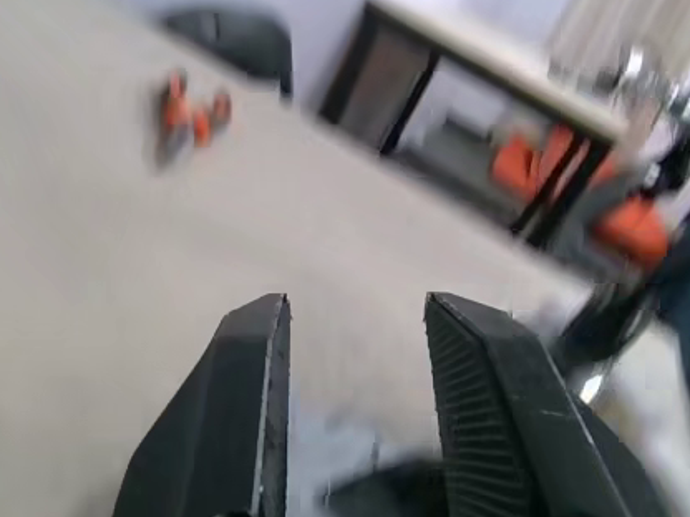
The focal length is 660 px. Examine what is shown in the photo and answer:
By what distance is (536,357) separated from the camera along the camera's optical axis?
0.076 m

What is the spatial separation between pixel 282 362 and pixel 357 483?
120mm

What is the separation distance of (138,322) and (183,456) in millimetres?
230

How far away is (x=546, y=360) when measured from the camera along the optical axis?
0.075 m

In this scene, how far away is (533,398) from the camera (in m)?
0.070

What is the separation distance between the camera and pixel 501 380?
72mm

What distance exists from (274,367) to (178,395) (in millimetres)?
11

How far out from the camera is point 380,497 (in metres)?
0.184

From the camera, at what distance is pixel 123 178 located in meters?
0.379

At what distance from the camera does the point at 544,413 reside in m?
0.068

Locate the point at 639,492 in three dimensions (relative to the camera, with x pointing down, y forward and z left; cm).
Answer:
(2.2, 6.2, -2.7)

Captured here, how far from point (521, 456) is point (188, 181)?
0.373m

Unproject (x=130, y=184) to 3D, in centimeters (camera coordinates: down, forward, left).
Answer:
(-4.3, 37.5, 12.6)

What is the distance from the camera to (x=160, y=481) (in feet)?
0.201

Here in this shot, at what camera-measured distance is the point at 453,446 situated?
8.5cm

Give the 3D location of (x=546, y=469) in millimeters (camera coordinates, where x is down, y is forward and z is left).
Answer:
(20, 62, -19)

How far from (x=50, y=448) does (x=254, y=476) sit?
179mm
